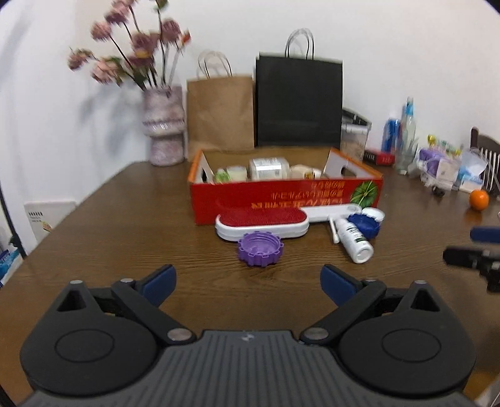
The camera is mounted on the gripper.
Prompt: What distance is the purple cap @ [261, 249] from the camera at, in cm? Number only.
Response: 27.6

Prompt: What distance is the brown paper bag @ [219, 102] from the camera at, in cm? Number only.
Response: 64.5

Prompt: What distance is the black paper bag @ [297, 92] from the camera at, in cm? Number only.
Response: 59.6

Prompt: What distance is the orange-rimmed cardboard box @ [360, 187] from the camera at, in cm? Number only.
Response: 36.1

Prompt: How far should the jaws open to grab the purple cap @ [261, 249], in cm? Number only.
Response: 5.3

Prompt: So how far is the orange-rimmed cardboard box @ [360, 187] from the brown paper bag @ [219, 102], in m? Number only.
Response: 0.485

